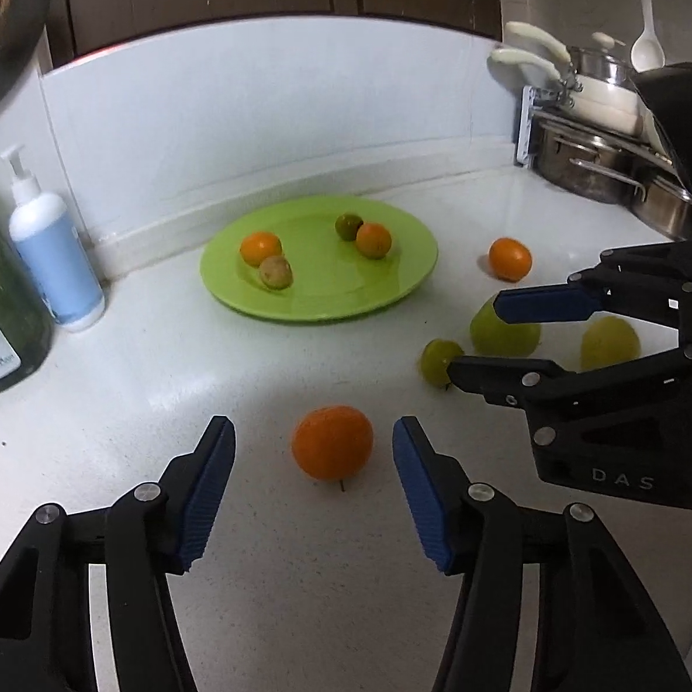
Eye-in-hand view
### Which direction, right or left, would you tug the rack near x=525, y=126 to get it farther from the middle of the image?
right

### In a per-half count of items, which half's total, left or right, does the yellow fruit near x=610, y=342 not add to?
left

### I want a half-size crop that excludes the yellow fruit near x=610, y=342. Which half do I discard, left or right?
right

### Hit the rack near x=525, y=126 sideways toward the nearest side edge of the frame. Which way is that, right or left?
right

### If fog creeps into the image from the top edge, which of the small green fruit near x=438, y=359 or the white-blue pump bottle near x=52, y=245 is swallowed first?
the white-blue pump bottle

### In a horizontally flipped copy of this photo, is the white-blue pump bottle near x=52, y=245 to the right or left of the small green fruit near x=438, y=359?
right

